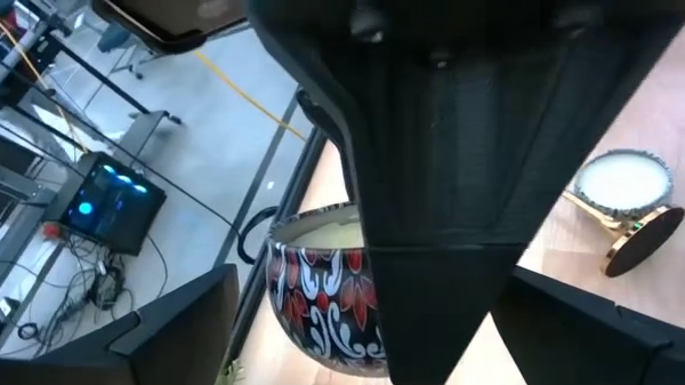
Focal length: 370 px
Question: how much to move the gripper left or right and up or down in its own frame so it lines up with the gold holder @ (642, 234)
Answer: 21.0 centimeters to the right / 4.7 centimeters down

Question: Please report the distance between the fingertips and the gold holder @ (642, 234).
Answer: 25.4 centimeters

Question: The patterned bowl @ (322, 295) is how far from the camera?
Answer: 8.4 centimeters

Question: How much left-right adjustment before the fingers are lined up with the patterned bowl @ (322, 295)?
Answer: 1.0 centimeters to the left

